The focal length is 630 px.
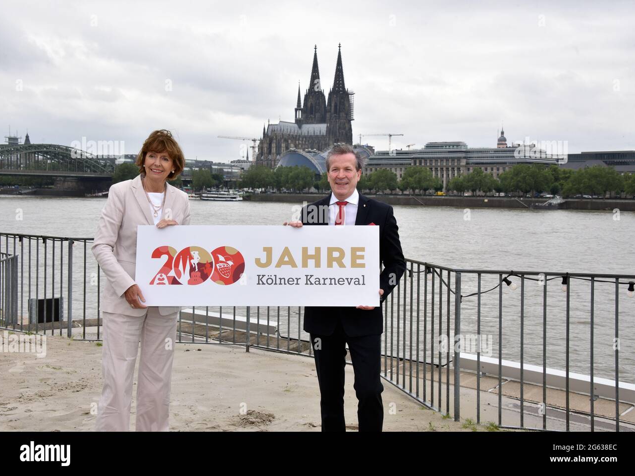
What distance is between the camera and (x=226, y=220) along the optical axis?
52950 mm

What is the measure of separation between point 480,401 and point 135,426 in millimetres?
2978

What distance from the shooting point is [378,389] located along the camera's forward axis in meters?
3.38

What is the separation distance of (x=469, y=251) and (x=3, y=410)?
100 ft

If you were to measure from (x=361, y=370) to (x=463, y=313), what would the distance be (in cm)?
1227

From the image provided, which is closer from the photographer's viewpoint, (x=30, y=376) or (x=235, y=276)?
(x=235, y=276)

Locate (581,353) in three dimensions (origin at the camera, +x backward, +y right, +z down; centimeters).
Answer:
(-1144, 478, 209)

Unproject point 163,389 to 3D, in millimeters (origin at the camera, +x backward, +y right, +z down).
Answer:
(-3484, -849, 837)

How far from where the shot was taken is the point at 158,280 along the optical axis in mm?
3634

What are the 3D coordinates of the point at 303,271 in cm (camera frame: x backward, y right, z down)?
(-379, -8, 20)

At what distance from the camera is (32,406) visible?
453 cm

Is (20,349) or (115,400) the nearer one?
(115,400)

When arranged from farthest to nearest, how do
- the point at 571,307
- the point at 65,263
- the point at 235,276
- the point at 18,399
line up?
the point at 65,263 > the point at 571,307 > the point at 18,399 > the point at 235,276

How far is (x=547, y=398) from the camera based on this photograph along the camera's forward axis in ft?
19.6

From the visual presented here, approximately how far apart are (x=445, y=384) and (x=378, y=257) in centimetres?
291

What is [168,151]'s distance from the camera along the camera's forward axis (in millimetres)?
3445

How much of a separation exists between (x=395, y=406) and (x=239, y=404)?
4.12 feet

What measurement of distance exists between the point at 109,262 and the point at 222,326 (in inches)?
228

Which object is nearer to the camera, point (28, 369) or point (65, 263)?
point (28, 369)

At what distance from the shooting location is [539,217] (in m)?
64.9

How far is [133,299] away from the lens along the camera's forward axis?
10.8 feet

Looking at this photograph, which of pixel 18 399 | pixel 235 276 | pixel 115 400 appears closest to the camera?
pixel 115 400

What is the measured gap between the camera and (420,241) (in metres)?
38.0
